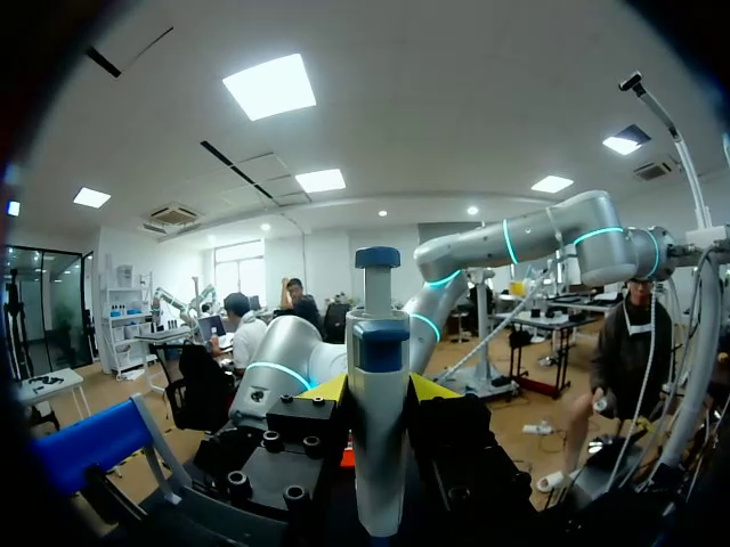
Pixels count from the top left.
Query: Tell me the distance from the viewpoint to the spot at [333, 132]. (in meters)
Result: 1.97
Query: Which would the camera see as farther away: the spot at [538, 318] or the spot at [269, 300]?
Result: spot at [269, 300]
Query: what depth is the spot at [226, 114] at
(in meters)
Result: 1.31
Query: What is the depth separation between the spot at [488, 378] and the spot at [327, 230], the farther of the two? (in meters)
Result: 3.05
